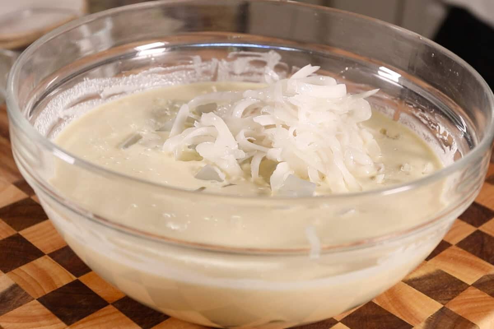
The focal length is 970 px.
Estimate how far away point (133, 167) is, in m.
0.501
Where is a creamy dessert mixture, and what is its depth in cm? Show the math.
Location: (254, 139)
Edge pixels: (61, 133), (432, 151)
Apparent size = √((432 − 61)² + (151 − 133)²) = 371 px
Physical size ≈ 19.7 cm
Depth = focal length × physical size ÷ apparent size = 970 × 19.7 ÷ 371 = 51.5 cm
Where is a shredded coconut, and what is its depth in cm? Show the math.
Location: (283, 131)
Edge pixels: (172, 125), (375, 140)
Apparent size = √((375 − 172)² + (140 − 125)²) = 204 px
Physical size ≈ 10.7 cm
Depth = focal length × physical size ÷ apparent size = 970 × 10.7 ÷ 204 = 50.9 cm
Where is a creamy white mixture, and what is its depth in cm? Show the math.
Location: (159, 165)
Edge pixels: (58, 135), (440, 165)
Apparent size = √((440 − 58)² + (165 − 135)²) = 383 px
Physical size ≈ 21.1 cm
Depth = focal length × physical size ÷ apparent size = 970 × 21.1 ÷ 383 = 53.4 cm
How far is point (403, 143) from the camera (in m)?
0.554
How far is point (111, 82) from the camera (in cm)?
59.7
